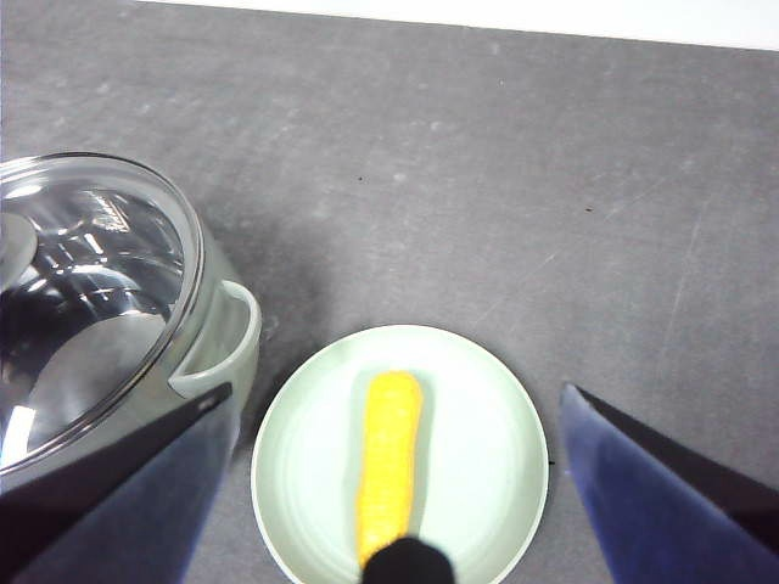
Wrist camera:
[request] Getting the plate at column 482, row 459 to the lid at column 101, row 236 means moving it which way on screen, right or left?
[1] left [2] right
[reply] [1]
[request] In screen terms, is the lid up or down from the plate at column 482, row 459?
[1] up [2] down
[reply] [1]
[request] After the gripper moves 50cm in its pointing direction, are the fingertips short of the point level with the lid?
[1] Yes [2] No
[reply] [2]
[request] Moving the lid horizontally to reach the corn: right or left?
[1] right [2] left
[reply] [1]
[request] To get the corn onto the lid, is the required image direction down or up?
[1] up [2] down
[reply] [1]
